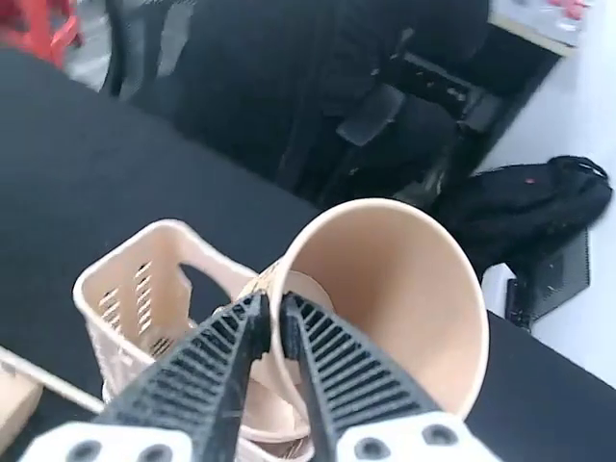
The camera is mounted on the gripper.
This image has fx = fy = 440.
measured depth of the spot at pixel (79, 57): 148.8 cm.
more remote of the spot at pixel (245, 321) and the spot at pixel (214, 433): The spot at pixel (245, 321).
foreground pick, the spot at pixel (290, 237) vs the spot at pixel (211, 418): The spot at pixel (211, 418).
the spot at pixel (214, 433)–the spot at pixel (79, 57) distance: 170.0 cm.
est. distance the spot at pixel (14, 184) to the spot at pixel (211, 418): 43.1 cm.
